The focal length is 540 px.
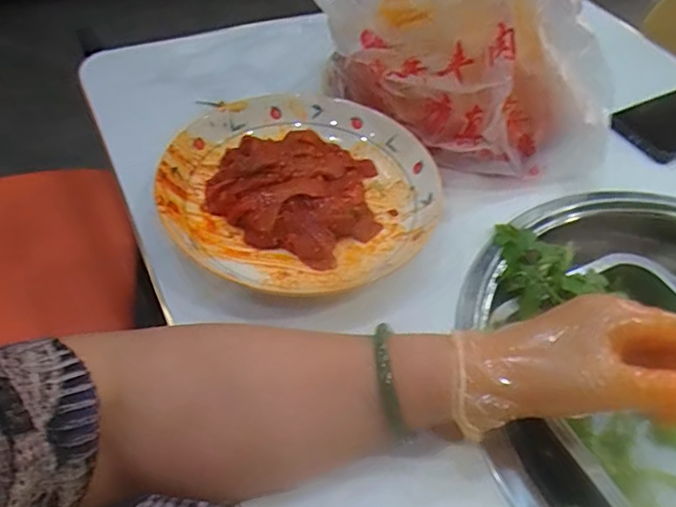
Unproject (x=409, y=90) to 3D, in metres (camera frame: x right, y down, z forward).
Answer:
(0.063, -0.142, 0.472)

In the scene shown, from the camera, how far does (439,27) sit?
1.316ft

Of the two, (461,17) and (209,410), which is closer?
(209,410)

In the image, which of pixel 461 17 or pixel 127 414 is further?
pixel 461 17

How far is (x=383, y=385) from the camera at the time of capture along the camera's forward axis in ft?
1.05

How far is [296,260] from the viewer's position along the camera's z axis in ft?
1.40

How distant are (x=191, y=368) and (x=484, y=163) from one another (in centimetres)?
32.3

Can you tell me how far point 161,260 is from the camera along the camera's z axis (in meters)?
0.43

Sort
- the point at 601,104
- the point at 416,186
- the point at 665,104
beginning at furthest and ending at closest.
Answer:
the point at 665,104, the point at 601,104, the point at 416,186

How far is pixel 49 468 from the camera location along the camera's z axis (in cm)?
26.1

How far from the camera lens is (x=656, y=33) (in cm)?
77.0

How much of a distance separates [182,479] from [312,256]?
189 mm

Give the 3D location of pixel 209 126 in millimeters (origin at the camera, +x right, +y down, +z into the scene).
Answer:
(-117, -115, 492)

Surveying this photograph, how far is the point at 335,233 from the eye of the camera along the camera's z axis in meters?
0.44

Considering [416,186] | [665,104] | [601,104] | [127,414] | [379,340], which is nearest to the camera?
[127,414]

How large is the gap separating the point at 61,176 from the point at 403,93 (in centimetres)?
58.2

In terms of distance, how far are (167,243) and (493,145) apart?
285mm

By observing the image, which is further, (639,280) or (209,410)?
(639,280)

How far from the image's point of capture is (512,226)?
480 mm

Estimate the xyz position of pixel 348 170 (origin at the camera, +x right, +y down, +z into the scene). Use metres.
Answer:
(0.009, -0.074, 0.487)

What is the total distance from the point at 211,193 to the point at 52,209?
43.3 centimetres

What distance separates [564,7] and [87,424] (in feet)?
1.60

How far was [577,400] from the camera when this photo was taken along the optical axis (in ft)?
0.98
